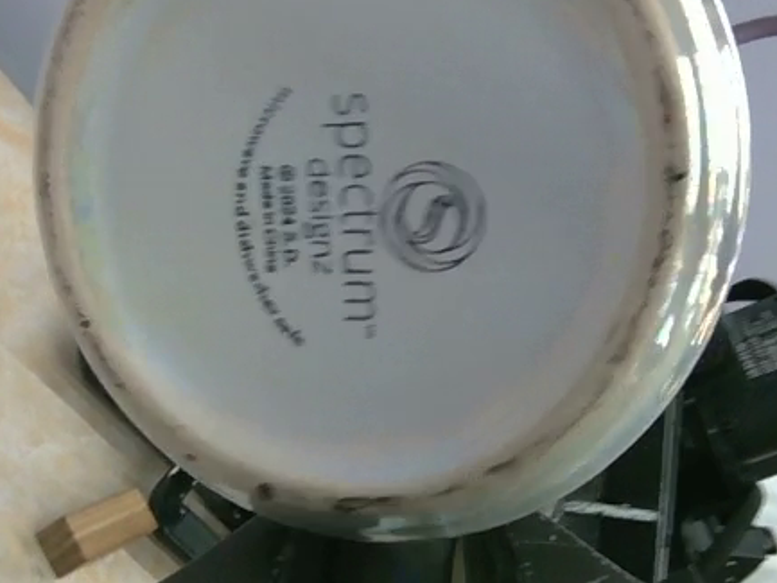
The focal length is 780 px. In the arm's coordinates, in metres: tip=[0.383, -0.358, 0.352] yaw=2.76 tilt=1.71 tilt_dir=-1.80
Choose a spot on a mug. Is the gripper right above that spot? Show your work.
Mug: pixel (393, 142)
Spot straight below the gripper: below the image
Error right in the image ≈ -0.052 m
Error up in the image ≈ -0.015 m (measured parallel to the ground, though from here the point appears above the landing spot)
Image right, in the arm's axes = (cos(yaw), sin(yaw)) = (cos(2.76), sin(2.76)) = (-0.928, 0.372)
Image up, in the arm's axes = (-sin(yaw), cos(yaw)) = (-0.372, -0.928)
Move = error right × image right + error up × image up = -0.052 × (-0.928, 0.372) + (-0.015) × (-0.372, -0.928) = (0.054, -0.005) m
Target = tip + move = (0.383, -0.358) + (0.054, -0.005) = (0.437, -0.363) m
Distance to move = √(0.054² + (-0.005)²) = 0.054 m
Lined up (within 0.02 m)? 0.054 ≥ 0.02, so no
